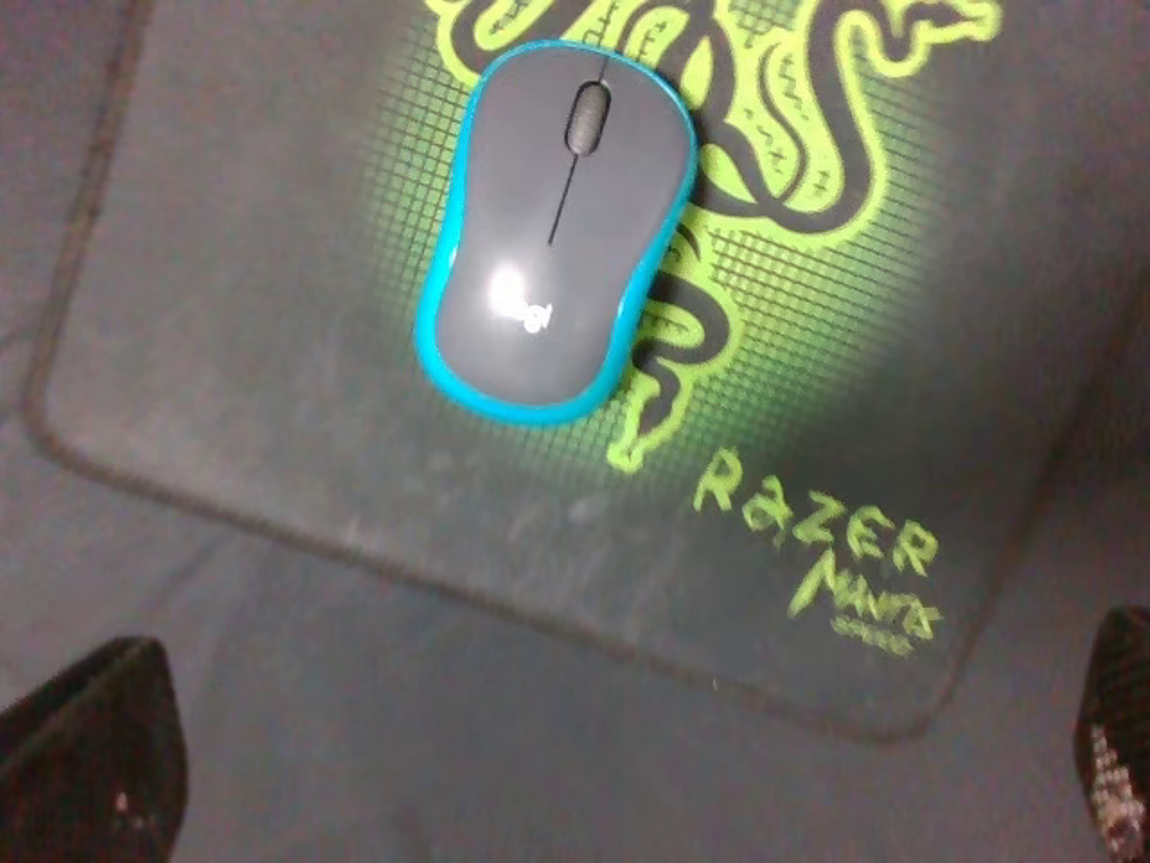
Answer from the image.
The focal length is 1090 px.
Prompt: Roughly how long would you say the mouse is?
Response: 8.5 centimeters.

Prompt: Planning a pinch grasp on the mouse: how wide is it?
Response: 4.8 centimeters.

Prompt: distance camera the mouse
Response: 23.1 centimeters.

